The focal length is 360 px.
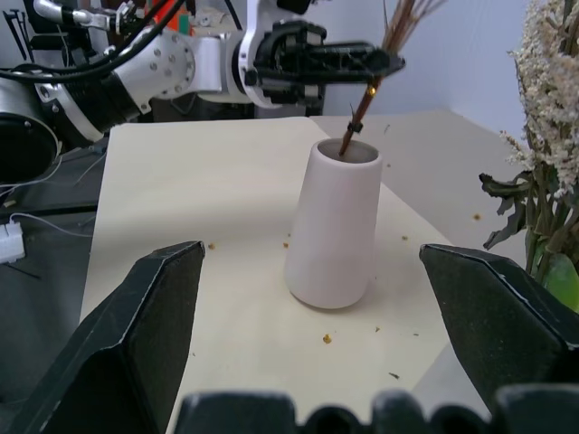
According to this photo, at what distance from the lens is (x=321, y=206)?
274mm

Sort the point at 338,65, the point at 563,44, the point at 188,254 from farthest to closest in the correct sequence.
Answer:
the point at 338,65 > the point at 563,44 > the point at 188,254

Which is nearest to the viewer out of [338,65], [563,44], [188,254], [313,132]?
[188,254]

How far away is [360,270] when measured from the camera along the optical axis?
0.315 m

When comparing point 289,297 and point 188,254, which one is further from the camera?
point 289,297

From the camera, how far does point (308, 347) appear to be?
0.295 metres

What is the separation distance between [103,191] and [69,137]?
0.622ft

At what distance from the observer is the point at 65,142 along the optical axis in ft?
0.999

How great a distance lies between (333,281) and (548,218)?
0.185 m

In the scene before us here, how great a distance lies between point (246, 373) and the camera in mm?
271

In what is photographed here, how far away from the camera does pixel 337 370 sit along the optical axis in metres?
0.280

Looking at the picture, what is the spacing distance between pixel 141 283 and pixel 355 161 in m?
0.245

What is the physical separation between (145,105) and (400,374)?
12.47 inches

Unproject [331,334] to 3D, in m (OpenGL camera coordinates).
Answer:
(0.040, -0.103, -0.308)

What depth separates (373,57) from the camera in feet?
0.771

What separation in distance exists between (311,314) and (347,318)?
0.033 meters

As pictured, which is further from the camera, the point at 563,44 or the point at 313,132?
the point at 313,132

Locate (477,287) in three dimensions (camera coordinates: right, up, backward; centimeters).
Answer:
(4.2, -1.6, -7.7)

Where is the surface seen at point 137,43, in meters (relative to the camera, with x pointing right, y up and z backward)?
(-0.119, 0.138, -0.280)

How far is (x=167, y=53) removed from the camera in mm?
298

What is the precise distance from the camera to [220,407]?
47 millimetres

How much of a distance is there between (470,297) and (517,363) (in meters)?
0.017

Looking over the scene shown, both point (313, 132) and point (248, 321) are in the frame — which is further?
point (313, 132)
